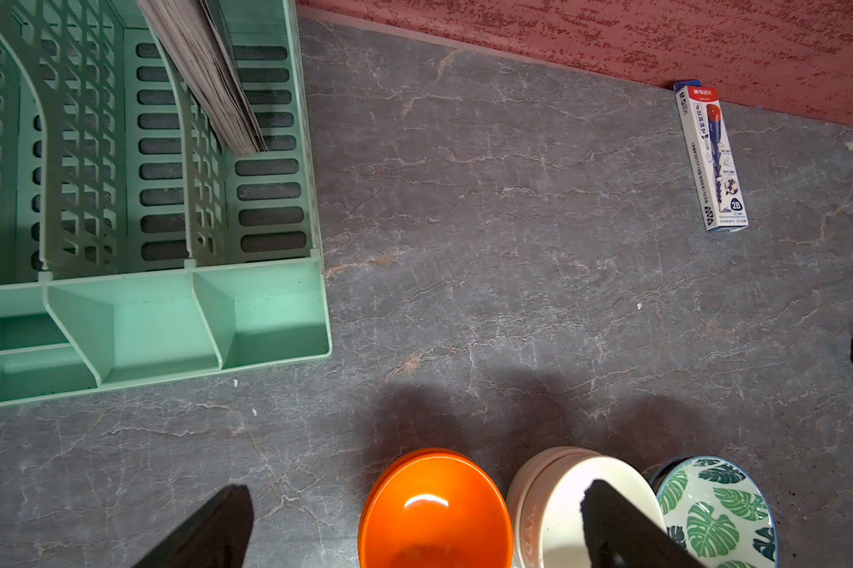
How much more forward travel do the fingers need to be level with the orange bowl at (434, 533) in cm? No need to be exact.
11 centimetres
Robot, how far forward along the approach axis is the green organizer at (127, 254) from your fingertips in cm? No need to be exact.
22 centimetres
Where's the orange bowl relative to the claw, left or right?
Right
In this wrist-cam shot, is the green organizer on the left or the right side of the fingers?
Left
As viewed from the wrist camera, by how much is the orange bowl above or below the gripper's line in cm? No need to be exact.
20 centimetres down
